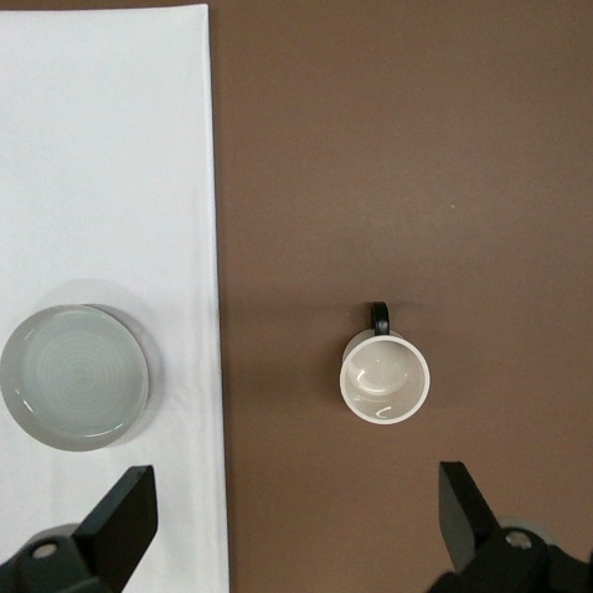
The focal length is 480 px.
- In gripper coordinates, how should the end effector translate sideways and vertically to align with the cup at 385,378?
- right 81 mm, down 84 mm
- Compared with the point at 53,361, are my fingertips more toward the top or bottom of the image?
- bottom
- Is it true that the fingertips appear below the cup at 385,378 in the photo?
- yes
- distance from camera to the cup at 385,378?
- 570 mm
